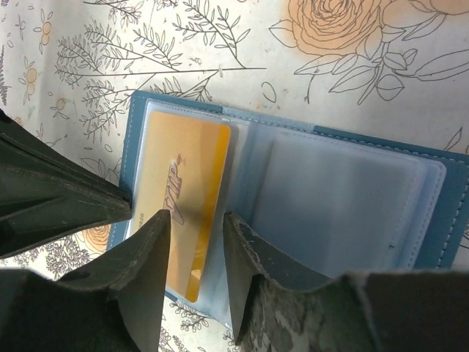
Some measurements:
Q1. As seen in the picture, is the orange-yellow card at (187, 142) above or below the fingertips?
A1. In the picture, the orange-yellow card at (187, 142) is above the fingertips.

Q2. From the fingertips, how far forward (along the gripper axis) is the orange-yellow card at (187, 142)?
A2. Estimated 0.032 meters.

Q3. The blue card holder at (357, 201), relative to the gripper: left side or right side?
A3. Right, that's it.

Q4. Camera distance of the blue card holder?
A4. The blue card holder sits about 0.126 meters away.

